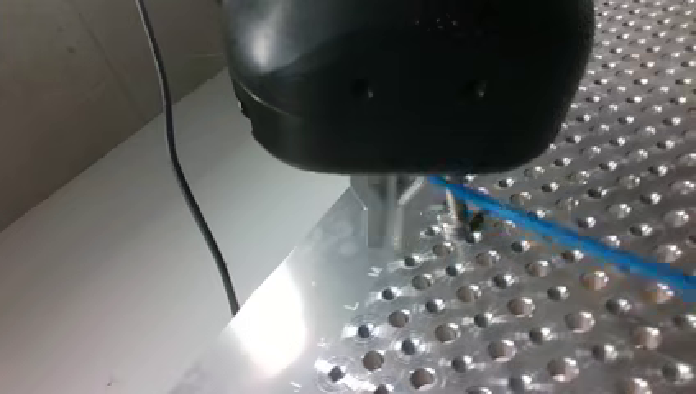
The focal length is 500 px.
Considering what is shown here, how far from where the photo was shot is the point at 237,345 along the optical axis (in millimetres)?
206

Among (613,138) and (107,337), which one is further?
(107,337)

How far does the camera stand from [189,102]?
7.702 feet

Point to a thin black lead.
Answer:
[184,179]

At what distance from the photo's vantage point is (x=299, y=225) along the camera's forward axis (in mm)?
1340

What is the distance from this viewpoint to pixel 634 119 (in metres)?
0.250

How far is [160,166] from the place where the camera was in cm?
190.8

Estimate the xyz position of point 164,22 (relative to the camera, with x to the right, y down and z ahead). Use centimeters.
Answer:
(-84.8, -85.7, 225.2)

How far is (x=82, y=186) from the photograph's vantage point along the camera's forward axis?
6.458ft

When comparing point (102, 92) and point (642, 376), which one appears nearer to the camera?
point (642, 376)

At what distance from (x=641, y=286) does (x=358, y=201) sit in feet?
0.444

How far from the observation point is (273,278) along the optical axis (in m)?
0.232

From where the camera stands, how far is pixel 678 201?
0.200 meters

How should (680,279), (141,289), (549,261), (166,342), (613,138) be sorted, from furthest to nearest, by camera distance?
(141,289), (166,342), (613,138), (549,261), (680,279)

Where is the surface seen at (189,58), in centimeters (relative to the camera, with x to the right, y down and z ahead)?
(-78.8, -74.2, 240.6)

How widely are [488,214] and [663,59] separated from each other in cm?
15.7

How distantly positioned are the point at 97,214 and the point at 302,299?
1.761 meters

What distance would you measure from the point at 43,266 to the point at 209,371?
165.4cm
